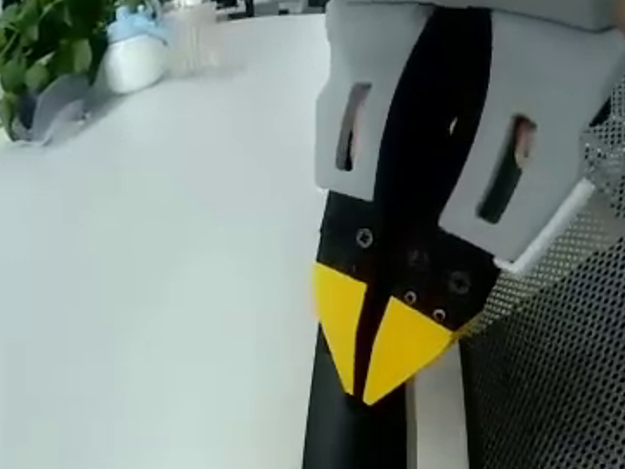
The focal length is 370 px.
Q1. I'd like to know how much farther the spot at (428, 376) is than the spot at (440, 310) from where the camera is. [cm]
A1. roughly 5 centimeters

Q2. Of the spot at (341, 180) and the spot at (225, 452), is the latter farther from the camera?
A2. yes

Q3. is the spot at (59, 388) closer than 8.2 centimeters to the camera
A3. no

Q4. Tell which is farther away: the spot at (288, 212) or the spot at (70, 433).
A4. the spot at (288, 212)

Q5. Estimate how far the spot at (440, 310) lies from the spot at (70, 433) in the physical scene. [cm]
A5. roughly 18 centimeters

